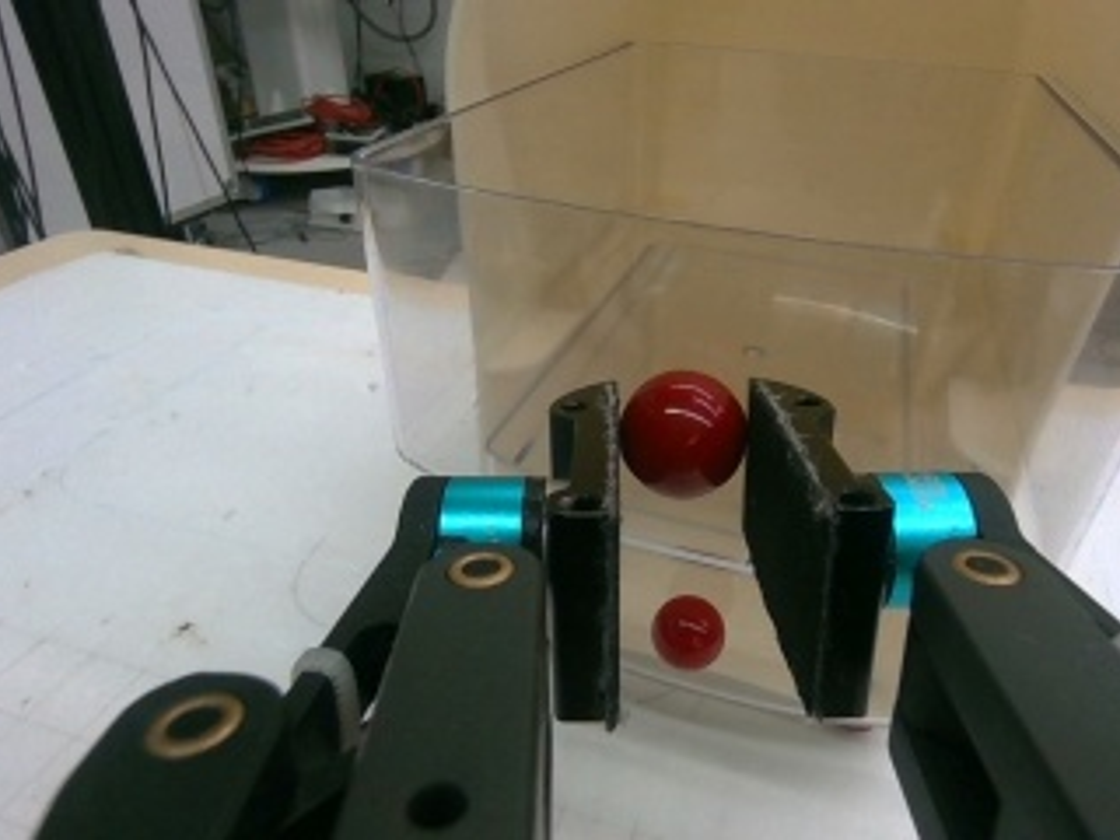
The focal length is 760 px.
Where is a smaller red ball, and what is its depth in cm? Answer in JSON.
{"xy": [687, 631], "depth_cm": 17.4}
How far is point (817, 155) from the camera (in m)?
0.277
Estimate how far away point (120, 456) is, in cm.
32.1
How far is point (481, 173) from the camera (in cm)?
16.7
